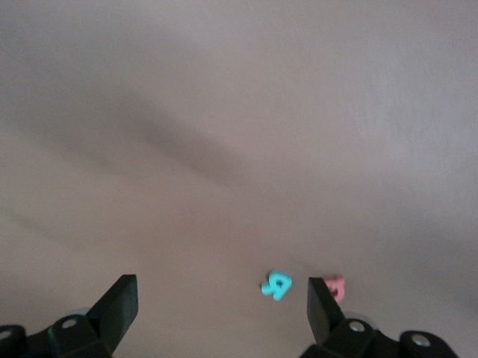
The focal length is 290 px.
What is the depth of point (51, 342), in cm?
9.5
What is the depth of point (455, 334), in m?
0.351
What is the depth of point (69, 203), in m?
0.341
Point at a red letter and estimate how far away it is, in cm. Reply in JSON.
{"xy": [335, 286], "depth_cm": 33.5}
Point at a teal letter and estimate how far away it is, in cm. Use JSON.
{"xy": [277, 284], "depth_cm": 34.6}
